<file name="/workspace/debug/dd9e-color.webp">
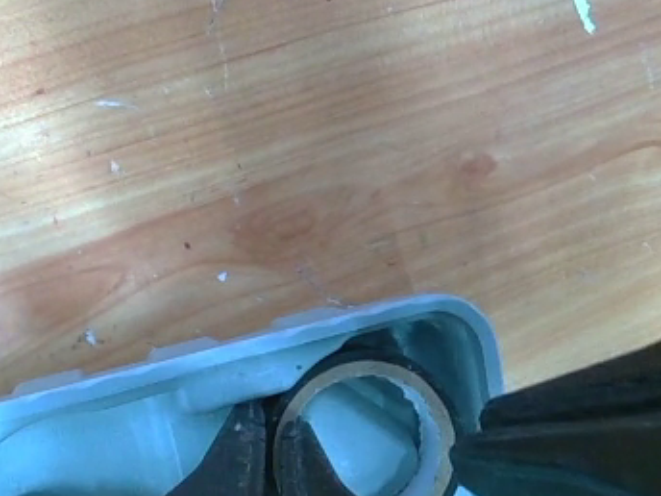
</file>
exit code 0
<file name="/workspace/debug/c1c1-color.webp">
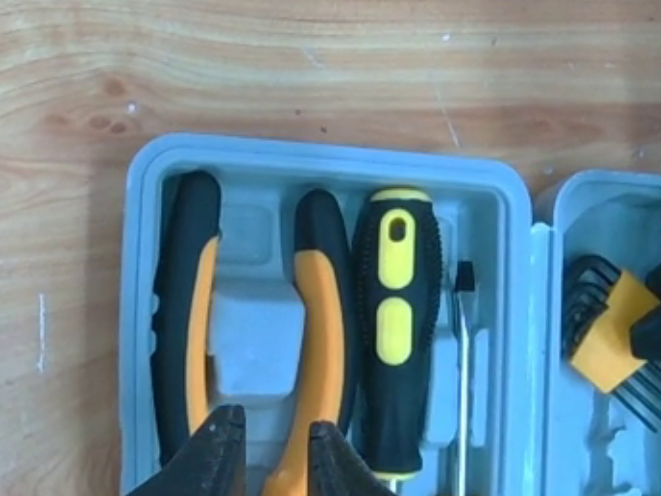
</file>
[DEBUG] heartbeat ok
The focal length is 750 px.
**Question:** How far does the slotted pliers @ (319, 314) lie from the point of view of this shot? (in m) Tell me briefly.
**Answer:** Looks like 0.209m.

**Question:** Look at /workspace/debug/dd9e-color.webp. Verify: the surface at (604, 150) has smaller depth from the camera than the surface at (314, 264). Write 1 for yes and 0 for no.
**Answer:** 0

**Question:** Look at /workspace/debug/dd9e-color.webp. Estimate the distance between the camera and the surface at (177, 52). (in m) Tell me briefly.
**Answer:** Looks like 0.151m.

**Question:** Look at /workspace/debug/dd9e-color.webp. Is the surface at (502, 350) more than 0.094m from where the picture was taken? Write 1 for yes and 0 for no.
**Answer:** 1

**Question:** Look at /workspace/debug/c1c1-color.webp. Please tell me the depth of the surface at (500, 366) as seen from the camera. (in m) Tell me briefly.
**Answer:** It's roughly 0.229m from the lens.

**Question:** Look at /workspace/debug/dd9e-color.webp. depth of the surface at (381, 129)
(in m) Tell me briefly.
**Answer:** Looks like 0.167m.

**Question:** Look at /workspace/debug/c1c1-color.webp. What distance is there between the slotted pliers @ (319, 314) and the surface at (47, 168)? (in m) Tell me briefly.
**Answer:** Straight line: 0.086m.

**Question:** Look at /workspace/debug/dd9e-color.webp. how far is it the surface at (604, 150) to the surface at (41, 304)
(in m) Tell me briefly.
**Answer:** Roughly 0.134m.

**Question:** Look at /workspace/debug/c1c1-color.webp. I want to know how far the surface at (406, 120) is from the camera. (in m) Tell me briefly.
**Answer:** Roughly 0.248m from the viewpoint.

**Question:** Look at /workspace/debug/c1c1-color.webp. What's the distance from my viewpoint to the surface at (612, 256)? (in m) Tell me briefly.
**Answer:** 0.266m from the camera.

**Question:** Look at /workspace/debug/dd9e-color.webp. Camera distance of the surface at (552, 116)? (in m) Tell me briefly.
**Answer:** Maybe 0.182m.

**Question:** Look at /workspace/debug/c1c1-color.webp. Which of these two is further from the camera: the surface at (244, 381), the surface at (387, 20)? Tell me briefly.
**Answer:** It would be the surface at (387, 20).

